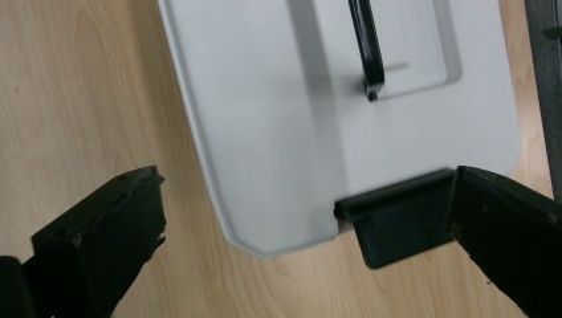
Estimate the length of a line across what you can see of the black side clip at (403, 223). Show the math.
Actual size: about 3.4 cm
Edges: (392, 186), (412, 254)
Size in pixels = sqrt((412 - 392)^2 + (254 - 186)^2) = 71 px
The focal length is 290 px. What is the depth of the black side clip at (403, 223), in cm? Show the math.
Distance from the camera = focal length * actual size / size in pixels = 290 * 3.4 / 71 = 13.9 cm
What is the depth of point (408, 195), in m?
0.140
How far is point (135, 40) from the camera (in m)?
0.254
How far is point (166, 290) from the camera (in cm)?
26.4
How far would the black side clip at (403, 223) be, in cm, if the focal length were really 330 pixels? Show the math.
Distance from the camera = focal length * actual size / size in pixels = 330 * 3.4 / 71 = 15.8 cm
